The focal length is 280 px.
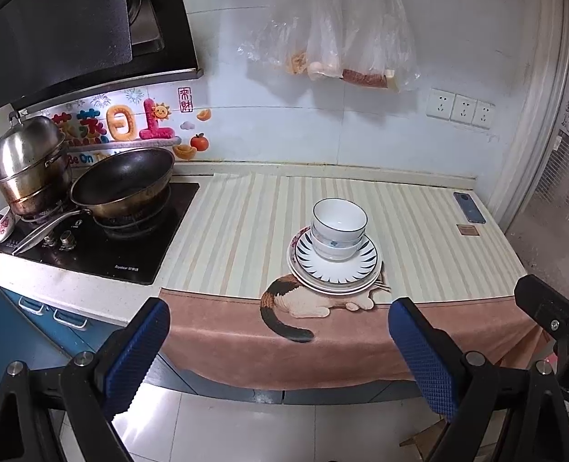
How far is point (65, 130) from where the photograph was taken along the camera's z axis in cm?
76.6

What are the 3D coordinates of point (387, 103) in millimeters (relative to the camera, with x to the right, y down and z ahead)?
(300, -362, 705)

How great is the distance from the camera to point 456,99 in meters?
0.66

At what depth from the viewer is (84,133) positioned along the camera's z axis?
2.571 ft

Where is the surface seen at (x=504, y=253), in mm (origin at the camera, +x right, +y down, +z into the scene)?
(642, 75, 630)

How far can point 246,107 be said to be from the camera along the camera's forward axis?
0.74 m

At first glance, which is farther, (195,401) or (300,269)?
(195,401)

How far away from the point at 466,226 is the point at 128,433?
1.51 metres

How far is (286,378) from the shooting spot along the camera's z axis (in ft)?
1.86

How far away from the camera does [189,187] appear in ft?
2.73

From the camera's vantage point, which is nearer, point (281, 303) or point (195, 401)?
point (281, 303)

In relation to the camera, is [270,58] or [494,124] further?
[494,124]

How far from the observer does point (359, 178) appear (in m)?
0.88

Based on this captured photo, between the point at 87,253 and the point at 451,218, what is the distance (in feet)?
3.42

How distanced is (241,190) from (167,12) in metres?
0.54

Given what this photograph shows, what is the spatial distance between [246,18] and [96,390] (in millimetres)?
777

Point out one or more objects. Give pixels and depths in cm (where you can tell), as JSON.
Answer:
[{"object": "black wok", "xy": [122, 187], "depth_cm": 70.0}, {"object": "gas hob", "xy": [101, 237], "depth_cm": 64.7}, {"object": "steel steamer pot", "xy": [30, 164]}]

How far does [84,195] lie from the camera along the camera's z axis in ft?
1.96
